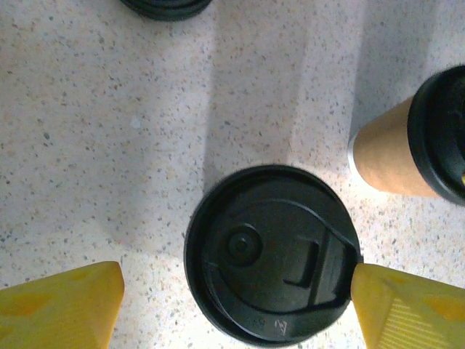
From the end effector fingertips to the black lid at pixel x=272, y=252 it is 3.4 centimeters.
